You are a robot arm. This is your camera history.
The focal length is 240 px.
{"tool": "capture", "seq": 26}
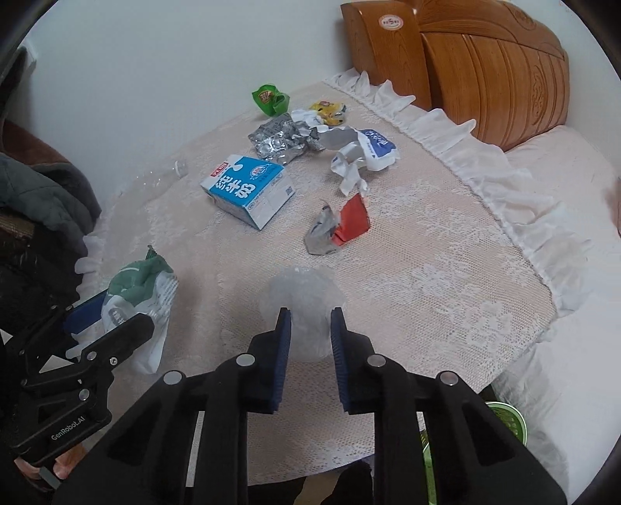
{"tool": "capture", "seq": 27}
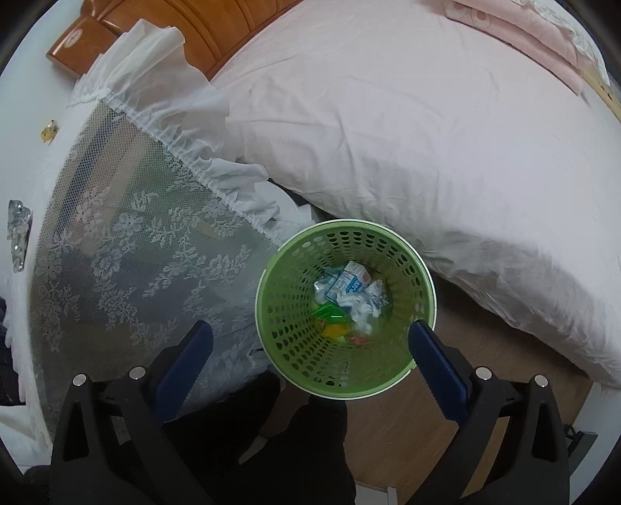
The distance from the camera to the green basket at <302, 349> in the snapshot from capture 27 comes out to 42.5 centimetres.
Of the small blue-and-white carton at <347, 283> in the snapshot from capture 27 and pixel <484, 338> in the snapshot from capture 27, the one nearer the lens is the small blue-and-white carton at <347, 283> in the snapshot from capture 27.
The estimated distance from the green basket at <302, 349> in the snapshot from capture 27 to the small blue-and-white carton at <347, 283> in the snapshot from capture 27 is 17.8 centimetres.
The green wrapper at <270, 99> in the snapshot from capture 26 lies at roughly 34.6 centimetres from the camera.
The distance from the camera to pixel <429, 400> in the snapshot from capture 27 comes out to 73.2 centimetres.
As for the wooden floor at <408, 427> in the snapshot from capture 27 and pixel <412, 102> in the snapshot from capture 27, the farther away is the wooden floor at <408, 427> in the snapshot from capture 27.
